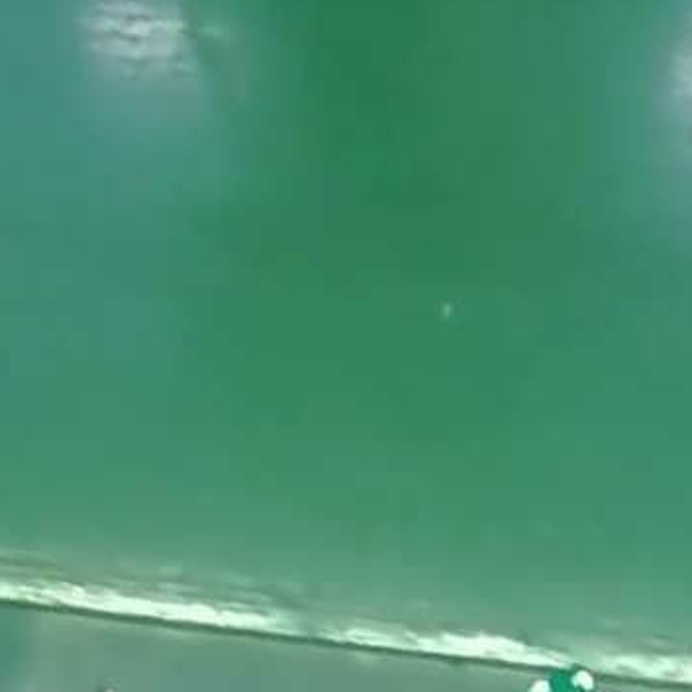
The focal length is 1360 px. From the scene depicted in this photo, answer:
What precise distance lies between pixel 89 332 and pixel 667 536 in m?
0.330

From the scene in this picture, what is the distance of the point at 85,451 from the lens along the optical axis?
29.58 inches

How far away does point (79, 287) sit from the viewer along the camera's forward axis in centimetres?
74.3

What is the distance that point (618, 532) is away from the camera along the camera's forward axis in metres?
0.736

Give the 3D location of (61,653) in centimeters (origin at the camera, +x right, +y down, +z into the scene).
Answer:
(-9.2, 9.9, 44.1)

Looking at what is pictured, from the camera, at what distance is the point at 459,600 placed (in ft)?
2.459

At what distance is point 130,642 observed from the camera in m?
0.439

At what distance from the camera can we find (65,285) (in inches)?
29.20

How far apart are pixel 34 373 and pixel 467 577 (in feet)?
0.858

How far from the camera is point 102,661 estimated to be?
43.3 cm

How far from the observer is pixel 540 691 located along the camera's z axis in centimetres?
41.5

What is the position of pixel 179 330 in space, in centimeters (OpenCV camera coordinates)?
(-9.3, -0.9, 75.7)

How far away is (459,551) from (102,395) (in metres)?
0.215

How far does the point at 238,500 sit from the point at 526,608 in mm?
168

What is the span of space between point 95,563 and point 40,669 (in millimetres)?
311

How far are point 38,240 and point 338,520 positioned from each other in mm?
226

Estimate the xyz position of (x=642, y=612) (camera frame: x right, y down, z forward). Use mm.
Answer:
(155, 140, 724)

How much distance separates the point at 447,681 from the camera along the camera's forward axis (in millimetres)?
419
